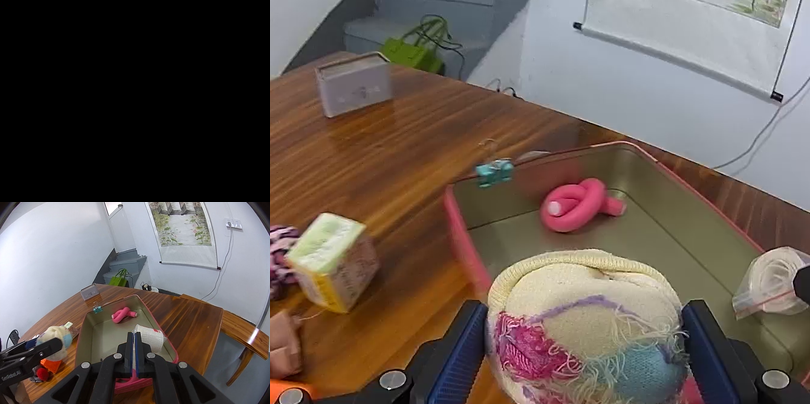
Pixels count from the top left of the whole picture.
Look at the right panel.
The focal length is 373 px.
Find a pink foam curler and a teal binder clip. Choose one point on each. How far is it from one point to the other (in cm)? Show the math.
Pink foam curler: at (578, 205), depth ≈ 30.0 cm
Teal binder clip: at (494, 172), depth ≈ 27.2 cm
Offset across the image ≈ 6.8 cm
Depth offset = 30.0 - 27.2 = 2.8 cm
Total distance = √(offset across the image² + depth offset²) = √(6.8² + 2.8²) = 7.4 cm
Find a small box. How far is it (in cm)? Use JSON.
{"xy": [334, 271], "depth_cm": 20.0}
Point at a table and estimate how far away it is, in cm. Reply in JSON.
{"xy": [397, 147], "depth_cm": 38.6}
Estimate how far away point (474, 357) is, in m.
0.093
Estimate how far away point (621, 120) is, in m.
1.404
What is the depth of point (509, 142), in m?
0.422
